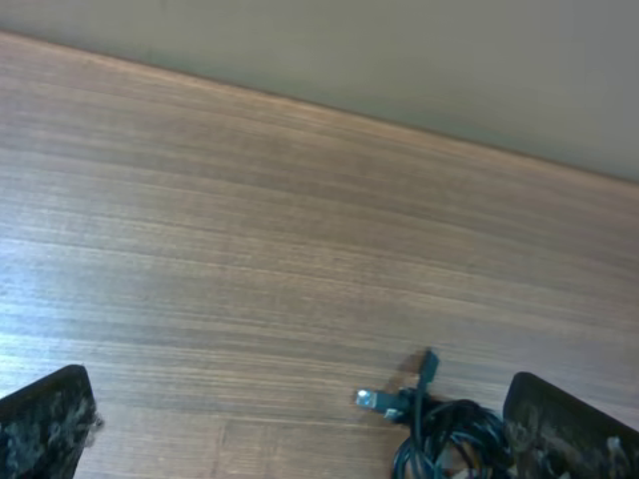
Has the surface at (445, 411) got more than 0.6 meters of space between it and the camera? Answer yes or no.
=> no
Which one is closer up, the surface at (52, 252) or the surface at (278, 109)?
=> the surface at (52, 252)
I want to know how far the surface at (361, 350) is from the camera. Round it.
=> 0.34 meters
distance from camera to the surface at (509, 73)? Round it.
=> 0.37 meters
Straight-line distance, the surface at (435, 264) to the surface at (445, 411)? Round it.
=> 0.12 meters
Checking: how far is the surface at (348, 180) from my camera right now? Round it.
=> 0.39 meters
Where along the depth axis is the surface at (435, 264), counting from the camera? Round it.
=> 0.38 meters
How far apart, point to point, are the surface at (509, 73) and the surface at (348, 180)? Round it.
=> 0.16 meters
